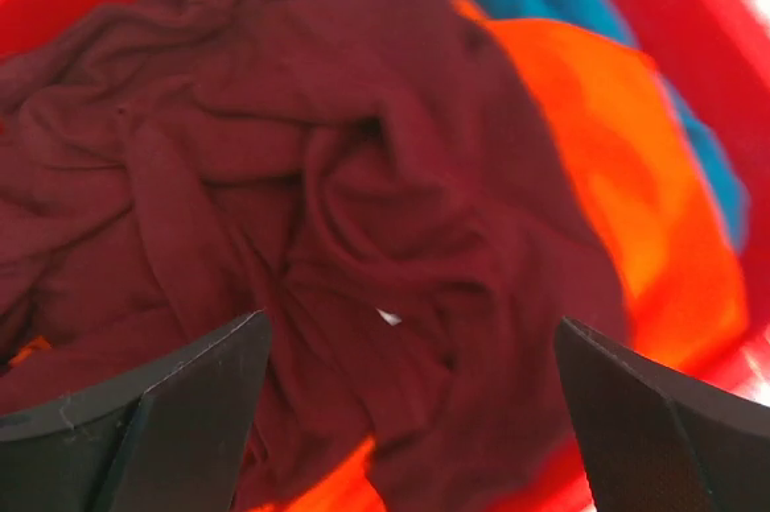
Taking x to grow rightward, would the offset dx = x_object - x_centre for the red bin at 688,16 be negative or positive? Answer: Positive
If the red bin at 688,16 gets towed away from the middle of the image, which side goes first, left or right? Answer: Right
